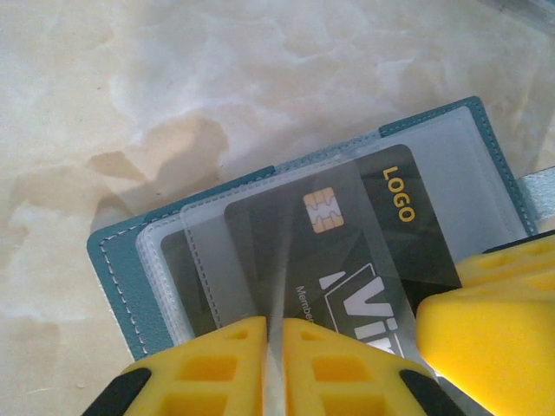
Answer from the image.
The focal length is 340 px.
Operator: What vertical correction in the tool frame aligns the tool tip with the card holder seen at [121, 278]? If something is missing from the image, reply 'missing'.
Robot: 17 mm up
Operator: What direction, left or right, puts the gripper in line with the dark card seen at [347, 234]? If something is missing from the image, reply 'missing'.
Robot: right
